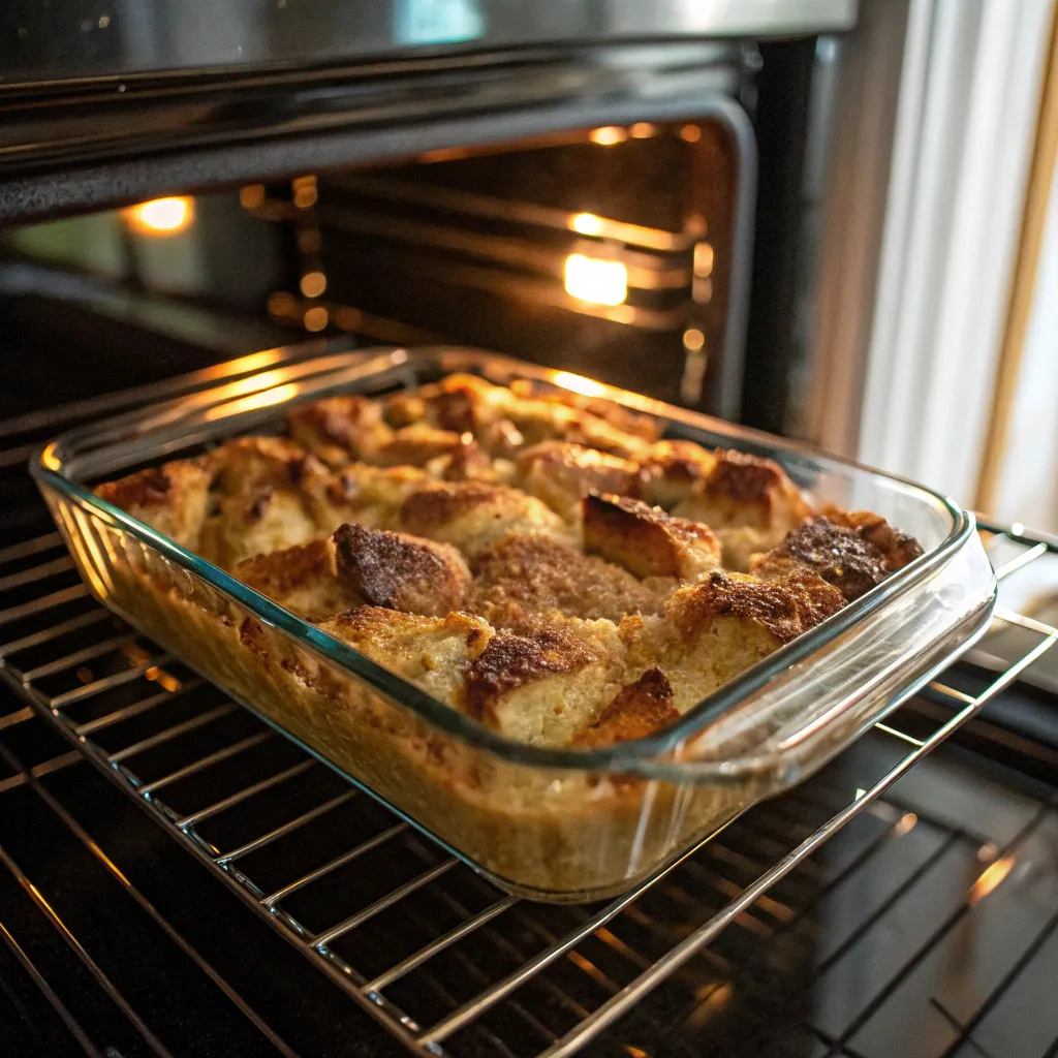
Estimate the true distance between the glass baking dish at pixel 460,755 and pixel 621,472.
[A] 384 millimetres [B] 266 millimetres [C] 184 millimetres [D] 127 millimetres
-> B
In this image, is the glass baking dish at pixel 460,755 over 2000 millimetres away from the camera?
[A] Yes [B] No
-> B
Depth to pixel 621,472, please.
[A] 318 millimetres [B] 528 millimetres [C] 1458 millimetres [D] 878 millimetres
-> D
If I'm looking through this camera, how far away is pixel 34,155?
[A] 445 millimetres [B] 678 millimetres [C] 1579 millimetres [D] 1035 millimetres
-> B
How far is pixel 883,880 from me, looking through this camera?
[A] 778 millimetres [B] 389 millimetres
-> A
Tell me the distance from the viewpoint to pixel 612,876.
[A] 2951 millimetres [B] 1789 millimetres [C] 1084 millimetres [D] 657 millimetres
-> D
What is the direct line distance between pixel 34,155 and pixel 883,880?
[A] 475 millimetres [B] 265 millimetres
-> A
